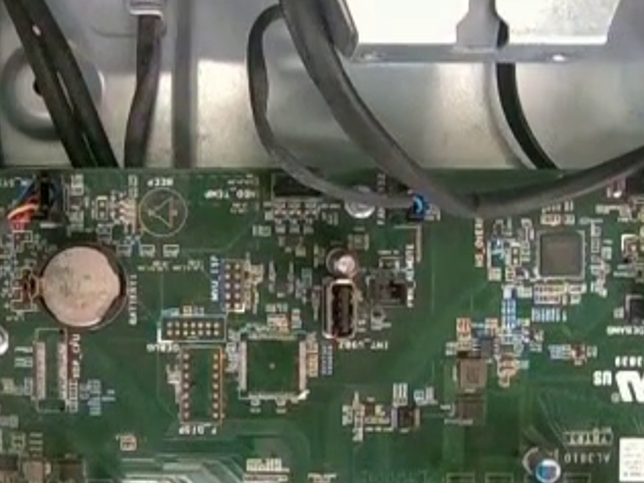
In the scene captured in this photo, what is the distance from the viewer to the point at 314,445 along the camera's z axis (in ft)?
0.68

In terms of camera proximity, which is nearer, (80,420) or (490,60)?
(490,60)

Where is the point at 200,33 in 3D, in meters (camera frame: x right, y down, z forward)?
(-0.033, -0.057, 0.222)

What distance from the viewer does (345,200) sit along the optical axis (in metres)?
0.21

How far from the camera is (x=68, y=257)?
0.647ft

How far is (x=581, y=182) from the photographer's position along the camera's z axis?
206mm

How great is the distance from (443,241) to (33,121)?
115mm

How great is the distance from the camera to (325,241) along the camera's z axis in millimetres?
209

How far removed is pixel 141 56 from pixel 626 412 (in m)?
0.16

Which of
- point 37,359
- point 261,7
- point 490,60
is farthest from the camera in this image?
point 261,7

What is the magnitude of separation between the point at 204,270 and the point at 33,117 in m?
0.07

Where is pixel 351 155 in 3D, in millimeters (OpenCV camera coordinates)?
(7, -23, 220)

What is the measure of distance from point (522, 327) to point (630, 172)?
4.6 cm

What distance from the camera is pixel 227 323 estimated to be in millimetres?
206

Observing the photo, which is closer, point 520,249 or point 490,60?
point 490,60

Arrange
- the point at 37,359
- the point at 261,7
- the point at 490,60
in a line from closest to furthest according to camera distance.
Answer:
the point at 490,60, the point at 37,359, the point at 261,7

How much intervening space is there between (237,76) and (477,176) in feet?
0.23

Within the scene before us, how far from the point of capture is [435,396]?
210mm

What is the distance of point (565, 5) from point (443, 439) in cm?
11.8

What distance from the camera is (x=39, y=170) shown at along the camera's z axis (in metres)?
0.20

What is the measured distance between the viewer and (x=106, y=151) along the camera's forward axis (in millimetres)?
216

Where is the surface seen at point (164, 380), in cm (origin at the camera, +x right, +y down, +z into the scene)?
(-4.1, 3.6, 20.4)
